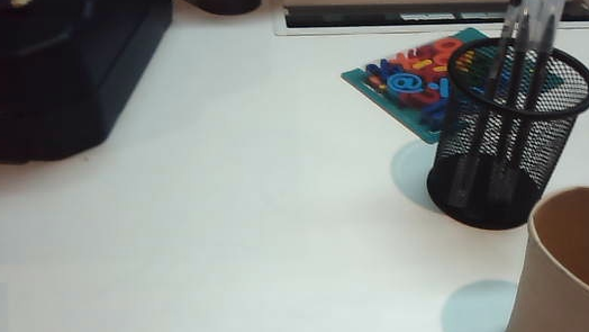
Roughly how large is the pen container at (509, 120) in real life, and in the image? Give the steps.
Real size ≈ 11.9 cm
Edge pixels: (494, 229), (527, 52)
Apparent size = √((527 − 494)² + (229 − 52)²) = 180 px
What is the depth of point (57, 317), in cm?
29.4
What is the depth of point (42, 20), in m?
0.353
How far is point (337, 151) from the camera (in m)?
0.412
